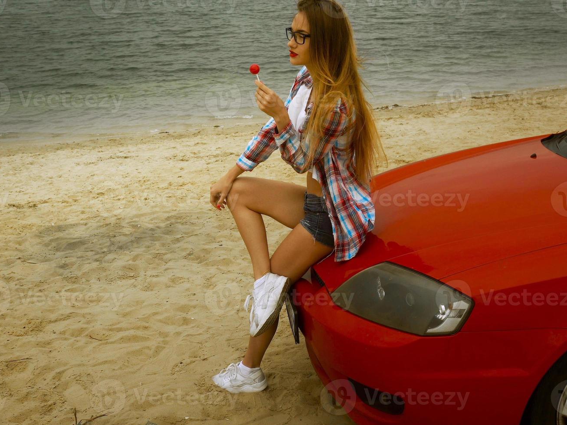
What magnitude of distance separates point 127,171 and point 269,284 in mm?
5317

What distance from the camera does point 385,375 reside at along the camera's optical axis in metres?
2.07

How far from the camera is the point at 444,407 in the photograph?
202 centimetres

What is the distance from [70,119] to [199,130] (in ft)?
13.3

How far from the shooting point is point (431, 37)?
2284cm

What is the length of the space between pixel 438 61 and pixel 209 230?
14.5 meters

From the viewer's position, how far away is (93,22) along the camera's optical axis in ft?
101

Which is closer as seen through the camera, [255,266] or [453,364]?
[453,364]

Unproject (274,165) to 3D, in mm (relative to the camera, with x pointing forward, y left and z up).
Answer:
(7438, 114, 630)

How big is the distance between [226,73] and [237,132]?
27.0ft

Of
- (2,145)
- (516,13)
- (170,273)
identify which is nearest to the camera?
(170,273)

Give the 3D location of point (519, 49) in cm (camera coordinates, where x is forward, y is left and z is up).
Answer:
(1970, -853, 592)

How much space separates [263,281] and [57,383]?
142 centimetres

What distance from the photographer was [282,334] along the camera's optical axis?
3591 millimetres

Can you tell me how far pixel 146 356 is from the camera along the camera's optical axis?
11.3 feet

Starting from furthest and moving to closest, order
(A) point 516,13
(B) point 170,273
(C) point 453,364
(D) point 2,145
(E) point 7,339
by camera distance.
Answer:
(A) point 516,13
(D) point 2,145
(B) point 170,273
(E) point 7,339
(C) point 453,364

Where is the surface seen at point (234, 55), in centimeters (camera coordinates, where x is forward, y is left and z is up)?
(2067, 179, 581)

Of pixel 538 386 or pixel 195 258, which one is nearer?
pixel 538 386

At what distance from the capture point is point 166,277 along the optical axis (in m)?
4.41

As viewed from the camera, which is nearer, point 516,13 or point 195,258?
point 195,258

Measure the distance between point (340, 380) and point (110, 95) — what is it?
14994 mm

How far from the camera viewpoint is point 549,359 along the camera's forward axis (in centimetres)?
193

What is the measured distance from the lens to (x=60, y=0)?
3644 centimetres
